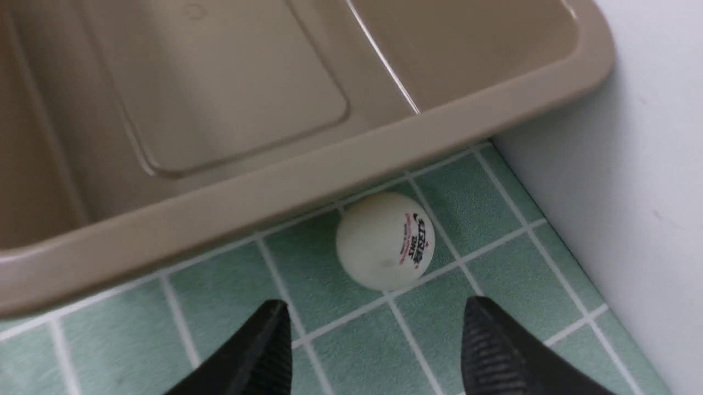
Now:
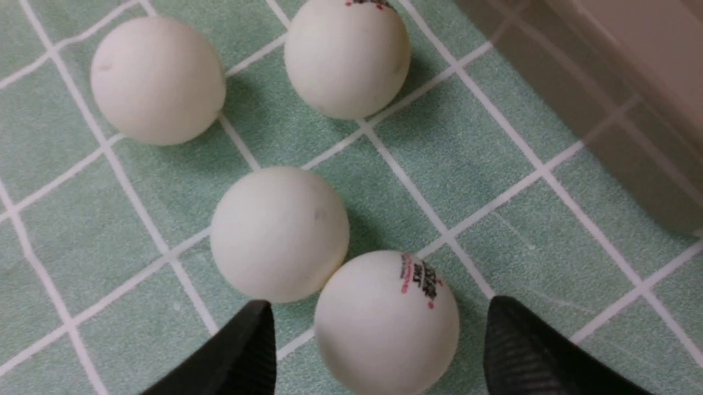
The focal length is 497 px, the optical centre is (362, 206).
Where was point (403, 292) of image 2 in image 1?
moved
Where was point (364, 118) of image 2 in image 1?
out of view
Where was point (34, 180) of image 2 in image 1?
out of view
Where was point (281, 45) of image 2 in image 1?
out of view
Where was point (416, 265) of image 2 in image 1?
moved
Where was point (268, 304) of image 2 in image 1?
on the gripper
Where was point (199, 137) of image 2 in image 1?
out of view
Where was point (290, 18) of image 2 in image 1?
out of view
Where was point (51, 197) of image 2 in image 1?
out of view
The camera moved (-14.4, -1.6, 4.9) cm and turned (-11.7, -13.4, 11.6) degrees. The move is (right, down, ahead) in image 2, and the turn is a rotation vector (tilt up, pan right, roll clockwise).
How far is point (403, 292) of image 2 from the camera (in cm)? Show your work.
In image 1: it moved, so can't triangulate
Depth by eye ≈ 12.6 cm
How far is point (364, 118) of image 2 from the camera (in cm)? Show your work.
In image 1: out of view, so can't triangulate
Depth by eye ≈ 17.5 cm
